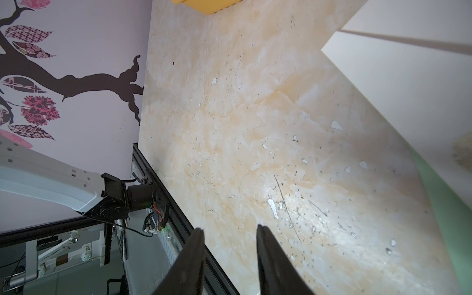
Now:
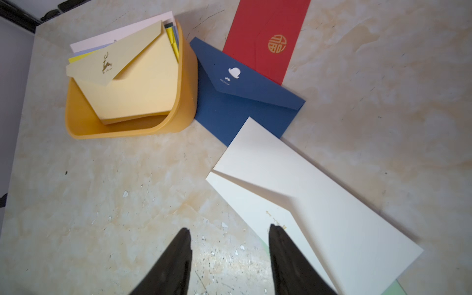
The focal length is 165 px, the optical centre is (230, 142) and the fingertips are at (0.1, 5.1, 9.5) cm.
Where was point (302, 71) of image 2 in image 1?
out of view
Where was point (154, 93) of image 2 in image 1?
out of view
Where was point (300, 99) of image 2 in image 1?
out of view
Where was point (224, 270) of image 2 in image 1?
[316, 187]
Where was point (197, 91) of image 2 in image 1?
out of view
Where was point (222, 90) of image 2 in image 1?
out of view
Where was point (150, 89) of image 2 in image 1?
out of view
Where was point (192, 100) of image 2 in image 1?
out of view
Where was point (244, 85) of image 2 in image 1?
out of view
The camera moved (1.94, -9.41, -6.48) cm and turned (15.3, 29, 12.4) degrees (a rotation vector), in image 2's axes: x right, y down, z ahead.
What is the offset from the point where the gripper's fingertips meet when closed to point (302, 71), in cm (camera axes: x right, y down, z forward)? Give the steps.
In image 1: out of view, so can't triangulate
Depth ≈ 23.1 cm
Right of the camera ≈ 10.1 cm
Down from the camera ≈ -9.1 cm
From the fingertips = (right, down, depth) − fingertips = (10.1, -9.1, 23.1) − (0.1, 5.1, 9.5) = (10.0, -14.2, 13.6) cm
Between the fingers? no
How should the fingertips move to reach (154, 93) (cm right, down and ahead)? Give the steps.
In image 1: out of view, so can't triangulate
Depth ≈ 25.8 cm
Right of the camera ≈ -11.9 cm
Down from the camera ≈ -7.0 cm
From the fingertips = (right, down, depth) − fingertips = (-11.9, -7.0, 25.8) − (0.1, 5.1, 9.5) = (-12.0, -12.1, 16.3) cm
Between the fingers? no
